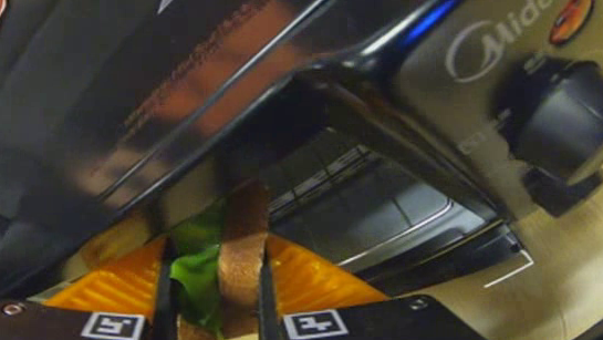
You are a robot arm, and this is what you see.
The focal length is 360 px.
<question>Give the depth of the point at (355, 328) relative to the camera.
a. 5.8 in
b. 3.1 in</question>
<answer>b</answer>
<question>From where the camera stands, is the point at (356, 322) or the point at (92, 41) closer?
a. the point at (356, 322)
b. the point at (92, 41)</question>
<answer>a</answer>
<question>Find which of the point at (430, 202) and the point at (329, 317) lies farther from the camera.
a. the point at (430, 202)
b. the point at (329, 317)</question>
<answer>a</answer>
